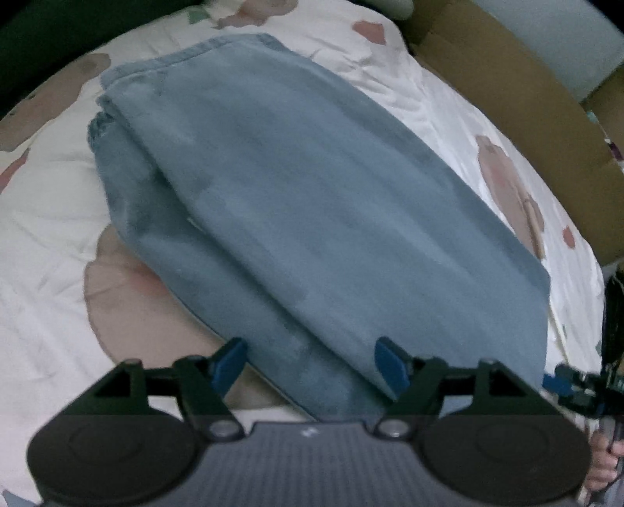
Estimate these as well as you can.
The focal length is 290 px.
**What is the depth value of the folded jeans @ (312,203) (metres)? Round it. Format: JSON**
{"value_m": 0.19}

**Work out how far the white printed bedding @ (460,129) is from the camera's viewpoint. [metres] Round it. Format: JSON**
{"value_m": 0.37}

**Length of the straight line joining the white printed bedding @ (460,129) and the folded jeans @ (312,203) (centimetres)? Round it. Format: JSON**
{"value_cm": 35}

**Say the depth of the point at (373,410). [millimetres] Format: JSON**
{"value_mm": 168}

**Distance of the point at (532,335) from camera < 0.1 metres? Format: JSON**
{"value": false}

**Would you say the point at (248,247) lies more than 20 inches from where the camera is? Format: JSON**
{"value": false}

